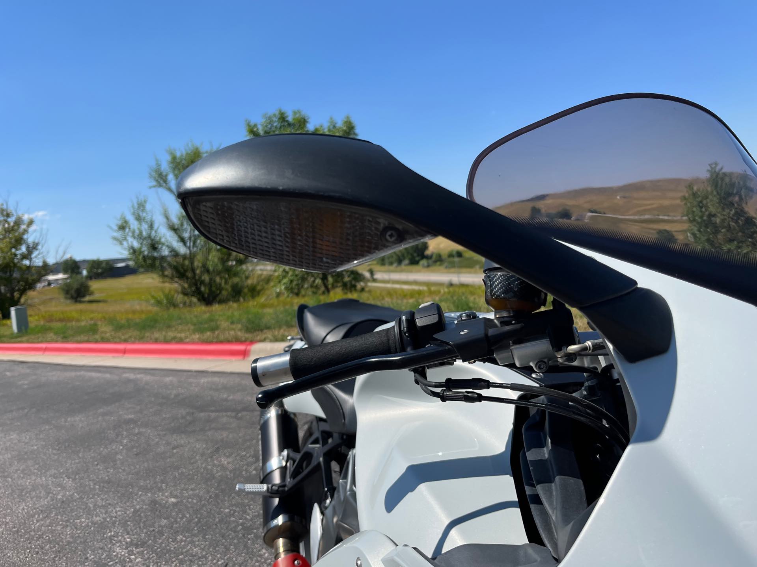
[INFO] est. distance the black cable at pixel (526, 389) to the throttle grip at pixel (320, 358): 165 millimeters
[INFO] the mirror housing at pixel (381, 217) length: 299 millimeters
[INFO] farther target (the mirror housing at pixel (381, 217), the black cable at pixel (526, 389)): The black cable
